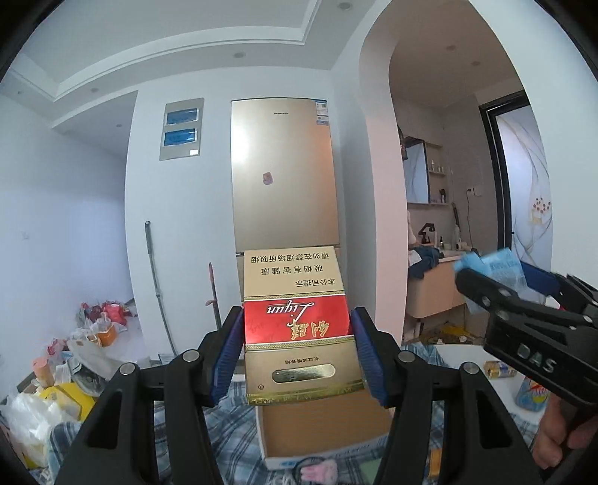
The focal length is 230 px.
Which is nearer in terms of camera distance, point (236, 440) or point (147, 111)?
point (236, 440)

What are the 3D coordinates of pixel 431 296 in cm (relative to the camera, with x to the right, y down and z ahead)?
(91.7, 36.5, 137.6)

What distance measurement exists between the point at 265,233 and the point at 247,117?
0.612 metres

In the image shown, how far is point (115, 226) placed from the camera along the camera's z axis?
2.553m

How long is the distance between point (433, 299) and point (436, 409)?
131.1 centimetres

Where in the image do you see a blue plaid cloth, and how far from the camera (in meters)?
(224, 432), 0.278 meters

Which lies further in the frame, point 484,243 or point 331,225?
point 484,243

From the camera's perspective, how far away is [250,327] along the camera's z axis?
0.348ft

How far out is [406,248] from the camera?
4.353 feet

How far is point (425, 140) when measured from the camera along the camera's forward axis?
1.769 metres

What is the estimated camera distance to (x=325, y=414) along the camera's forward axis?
1.106ft

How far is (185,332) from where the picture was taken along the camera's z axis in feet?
4.996

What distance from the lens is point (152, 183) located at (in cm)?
140.9

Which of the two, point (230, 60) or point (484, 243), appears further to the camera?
point (484, 243)

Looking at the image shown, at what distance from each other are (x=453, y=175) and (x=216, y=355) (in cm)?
245.3

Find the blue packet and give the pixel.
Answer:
(497, 264)

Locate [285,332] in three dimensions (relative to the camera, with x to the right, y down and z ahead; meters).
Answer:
(-0.007, 0.044, 0.105)

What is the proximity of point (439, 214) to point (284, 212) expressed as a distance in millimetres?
1556

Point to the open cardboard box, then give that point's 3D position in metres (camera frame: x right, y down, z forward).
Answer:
(324,429), at (0.045, 0.320, 0.296)

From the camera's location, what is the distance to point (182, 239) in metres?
1.483
